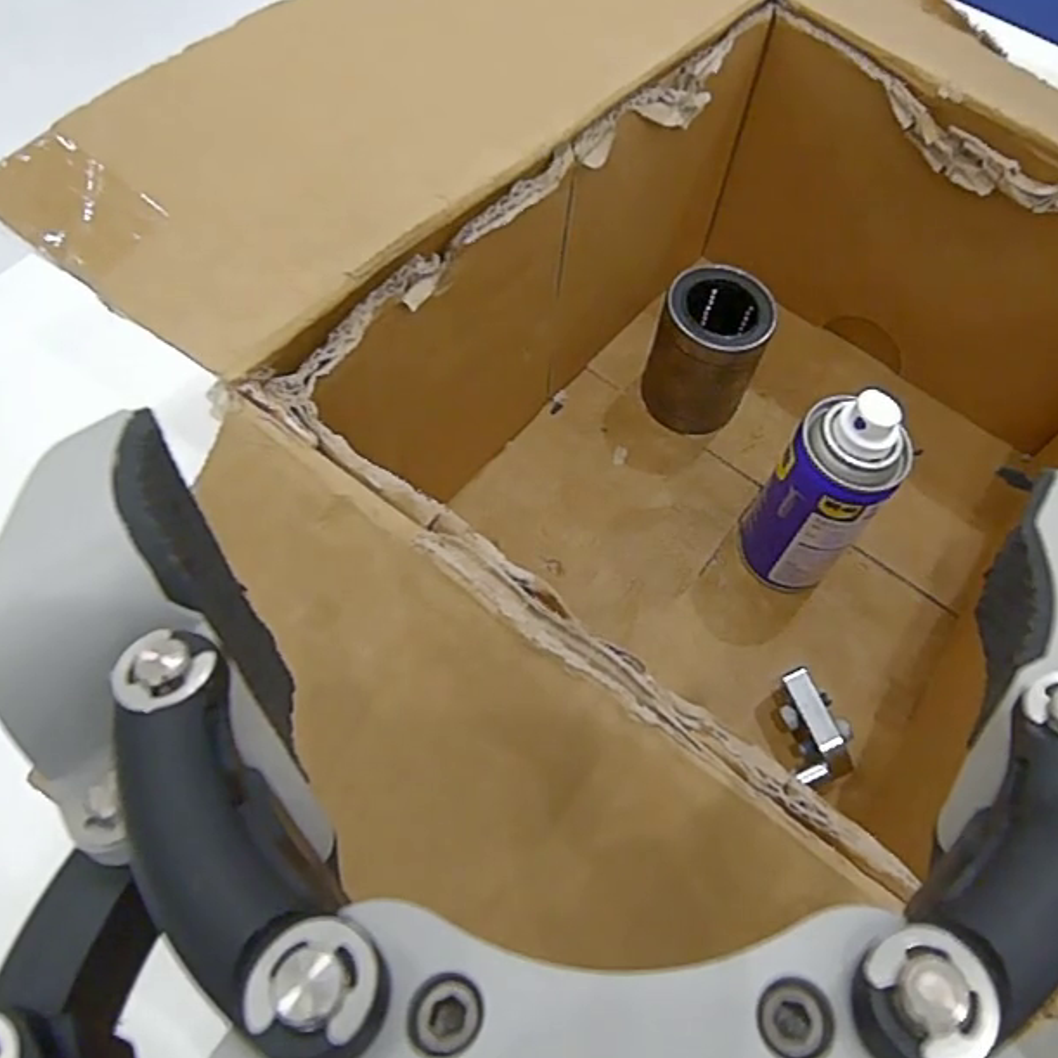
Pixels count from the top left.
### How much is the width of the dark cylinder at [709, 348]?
4.9 cm

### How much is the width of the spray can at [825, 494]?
4.0 cm

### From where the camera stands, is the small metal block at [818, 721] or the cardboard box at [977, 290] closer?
The small metal block

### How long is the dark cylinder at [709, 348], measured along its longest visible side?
8.3 cm

